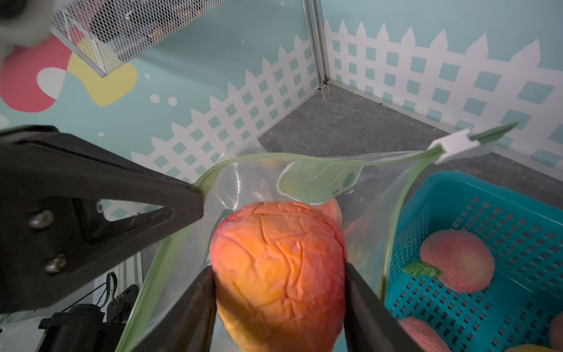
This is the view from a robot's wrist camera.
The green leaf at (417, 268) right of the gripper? yes
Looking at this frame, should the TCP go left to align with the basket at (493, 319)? no
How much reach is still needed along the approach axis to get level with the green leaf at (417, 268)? Something like 13.3 cm.
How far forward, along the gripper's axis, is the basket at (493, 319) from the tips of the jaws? Estimated 8.3 cm.
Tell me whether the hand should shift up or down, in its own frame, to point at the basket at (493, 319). Move the gripper down.
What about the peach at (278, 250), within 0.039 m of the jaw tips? yes
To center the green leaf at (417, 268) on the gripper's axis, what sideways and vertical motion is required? You'd move 19.9 cm right and 15.5 cm down.
